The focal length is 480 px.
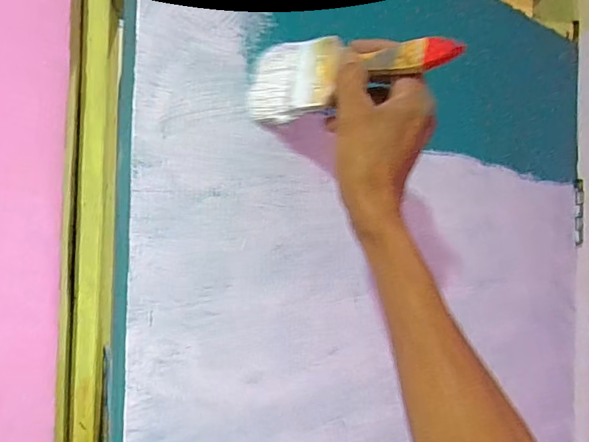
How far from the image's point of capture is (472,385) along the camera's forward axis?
0.296 metres

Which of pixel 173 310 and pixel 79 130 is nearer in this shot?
pixel 173 310

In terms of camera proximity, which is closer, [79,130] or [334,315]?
[334,315]

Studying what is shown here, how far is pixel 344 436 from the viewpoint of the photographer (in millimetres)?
475

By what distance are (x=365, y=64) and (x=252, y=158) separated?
0.420 feet

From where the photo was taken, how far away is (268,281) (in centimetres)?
42.5

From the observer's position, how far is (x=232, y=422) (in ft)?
1.316

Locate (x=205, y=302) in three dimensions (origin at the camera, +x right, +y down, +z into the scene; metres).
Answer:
(-0.072, 0.066, 0.386)

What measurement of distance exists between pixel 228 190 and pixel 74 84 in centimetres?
37.9

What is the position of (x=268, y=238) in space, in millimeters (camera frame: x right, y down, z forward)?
(-23, 16, 424)

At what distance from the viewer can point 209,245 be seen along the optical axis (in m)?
0.388

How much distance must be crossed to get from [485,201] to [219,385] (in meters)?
0.432

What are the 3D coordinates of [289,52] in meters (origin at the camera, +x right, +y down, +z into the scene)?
(-0.005, -0.145, 0.409)

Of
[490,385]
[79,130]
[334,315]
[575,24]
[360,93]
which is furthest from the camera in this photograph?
[575,24]

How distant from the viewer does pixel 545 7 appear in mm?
920

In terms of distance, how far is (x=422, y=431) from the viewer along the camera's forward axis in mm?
305

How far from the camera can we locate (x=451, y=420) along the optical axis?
11.44 inches

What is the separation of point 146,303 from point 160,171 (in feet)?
0.328

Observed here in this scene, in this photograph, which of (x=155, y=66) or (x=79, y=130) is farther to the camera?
(x=79, y=130)

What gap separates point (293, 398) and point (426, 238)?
0.847 ft

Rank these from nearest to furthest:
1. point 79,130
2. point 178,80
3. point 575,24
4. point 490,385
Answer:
point 490,385, point 178,80, point 79,130, point 575,24

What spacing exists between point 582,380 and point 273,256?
2.209 ft

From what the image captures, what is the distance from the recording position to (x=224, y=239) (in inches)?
15.58
